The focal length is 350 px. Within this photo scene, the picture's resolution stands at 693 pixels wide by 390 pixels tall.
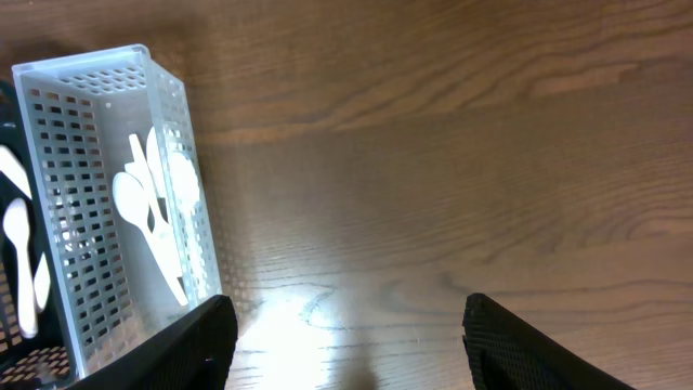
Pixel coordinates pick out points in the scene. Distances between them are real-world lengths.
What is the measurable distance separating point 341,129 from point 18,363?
43.8 cm

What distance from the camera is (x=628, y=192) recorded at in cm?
39.4

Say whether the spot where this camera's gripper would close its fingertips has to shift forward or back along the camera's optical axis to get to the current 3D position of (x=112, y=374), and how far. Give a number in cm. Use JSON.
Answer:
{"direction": "back", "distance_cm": 3.9}

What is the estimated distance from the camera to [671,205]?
39.4cm

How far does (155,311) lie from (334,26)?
0.386 m

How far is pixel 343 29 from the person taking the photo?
1.268 feet

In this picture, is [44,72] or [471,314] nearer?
[471,314]

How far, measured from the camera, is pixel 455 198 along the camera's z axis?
0.398m

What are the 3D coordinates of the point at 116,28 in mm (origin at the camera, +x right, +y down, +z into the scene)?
(-254, -185, 390)

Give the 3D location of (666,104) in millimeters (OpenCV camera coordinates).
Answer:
(358, -98, 386)

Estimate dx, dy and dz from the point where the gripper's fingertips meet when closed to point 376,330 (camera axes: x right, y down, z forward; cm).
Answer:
(3.9, 12.6, 31.6)

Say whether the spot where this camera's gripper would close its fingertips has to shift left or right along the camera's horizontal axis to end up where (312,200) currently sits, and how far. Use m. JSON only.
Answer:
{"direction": "left", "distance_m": 0.035}

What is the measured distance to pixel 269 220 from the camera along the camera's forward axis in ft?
1.325

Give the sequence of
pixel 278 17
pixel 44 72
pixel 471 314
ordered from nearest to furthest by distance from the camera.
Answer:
pixel 471 314 < pixel 44 72 < pixel 278 17

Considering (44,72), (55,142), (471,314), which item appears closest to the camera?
(471,314)

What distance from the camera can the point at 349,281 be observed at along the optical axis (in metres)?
0.407

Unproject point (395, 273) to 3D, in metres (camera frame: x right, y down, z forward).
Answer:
(0.061, 0.093, 0.406)

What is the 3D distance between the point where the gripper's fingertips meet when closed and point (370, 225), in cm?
30.9

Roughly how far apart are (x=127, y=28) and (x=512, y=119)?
17.45 inches

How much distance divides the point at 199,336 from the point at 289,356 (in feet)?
1.246

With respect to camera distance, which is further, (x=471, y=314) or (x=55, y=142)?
(x=55, y=142)

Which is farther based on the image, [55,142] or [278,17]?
[278,17]

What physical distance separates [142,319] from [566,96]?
1.801 ft

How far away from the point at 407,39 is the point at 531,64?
139 mm

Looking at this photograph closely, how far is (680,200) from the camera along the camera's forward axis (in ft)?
1.290

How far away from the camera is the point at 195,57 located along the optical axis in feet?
1.285

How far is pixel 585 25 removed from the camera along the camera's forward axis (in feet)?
1.252
